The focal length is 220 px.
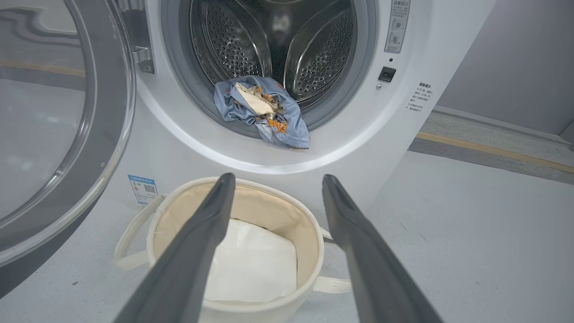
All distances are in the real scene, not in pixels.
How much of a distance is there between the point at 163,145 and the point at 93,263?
32.8cm

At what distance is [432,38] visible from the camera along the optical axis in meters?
0.302

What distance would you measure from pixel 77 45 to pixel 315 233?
1.409 ft

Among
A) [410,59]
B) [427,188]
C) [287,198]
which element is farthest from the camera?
[427,188]

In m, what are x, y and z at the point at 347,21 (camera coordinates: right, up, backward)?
(0.098, 0.214, -0.341)

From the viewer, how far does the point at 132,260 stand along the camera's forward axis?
330 millimetres

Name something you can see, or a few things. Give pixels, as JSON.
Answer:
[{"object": "drum", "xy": [314, 58]}]

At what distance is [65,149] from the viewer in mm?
250

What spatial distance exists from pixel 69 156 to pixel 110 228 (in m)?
0.393

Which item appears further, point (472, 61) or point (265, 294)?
point (472, 61)

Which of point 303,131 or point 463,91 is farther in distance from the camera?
point 463,91

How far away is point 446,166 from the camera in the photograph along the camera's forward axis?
3.671 feet

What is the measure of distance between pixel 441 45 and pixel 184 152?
0.481 meters

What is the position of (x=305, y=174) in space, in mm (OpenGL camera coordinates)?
(41, -40, -467)

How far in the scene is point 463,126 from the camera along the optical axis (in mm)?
1300

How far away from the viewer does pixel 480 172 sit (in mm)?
1135

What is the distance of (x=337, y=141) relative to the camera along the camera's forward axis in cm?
43.1

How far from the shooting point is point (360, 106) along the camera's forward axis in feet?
1.266
